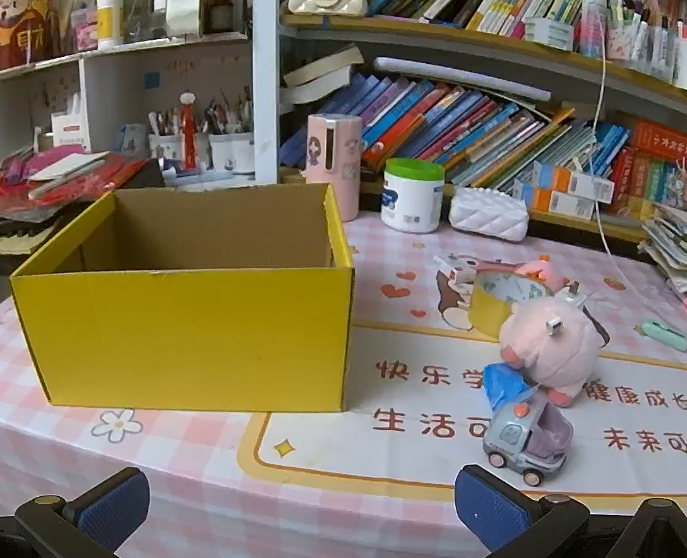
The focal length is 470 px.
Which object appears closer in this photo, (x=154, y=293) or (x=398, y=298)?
(x=154, y=293)

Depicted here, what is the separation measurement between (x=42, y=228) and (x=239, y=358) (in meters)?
0.534

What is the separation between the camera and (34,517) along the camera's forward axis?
0.070 m

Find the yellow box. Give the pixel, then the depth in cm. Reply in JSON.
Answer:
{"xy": [189, 306], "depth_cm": 29.5}

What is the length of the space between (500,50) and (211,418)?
0.782m

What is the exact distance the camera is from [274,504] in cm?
27.3

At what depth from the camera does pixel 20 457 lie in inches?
12.07

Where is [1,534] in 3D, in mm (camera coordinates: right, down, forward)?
(-68, 48, 65)

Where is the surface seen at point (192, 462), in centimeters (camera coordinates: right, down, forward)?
(-10.2, 12.2, 28.9)

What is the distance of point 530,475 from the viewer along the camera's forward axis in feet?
0.944

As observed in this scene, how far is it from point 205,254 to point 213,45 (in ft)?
2.434

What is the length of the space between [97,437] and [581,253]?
29.34 inches

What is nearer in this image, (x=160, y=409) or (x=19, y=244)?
(x=160, y=409)

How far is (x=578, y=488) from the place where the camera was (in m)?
0.287

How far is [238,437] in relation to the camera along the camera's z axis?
1.035ft

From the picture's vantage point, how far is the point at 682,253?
570mm

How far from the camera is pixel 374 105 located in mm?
817

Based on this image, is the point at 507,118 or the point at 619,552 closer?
the point at 619,552
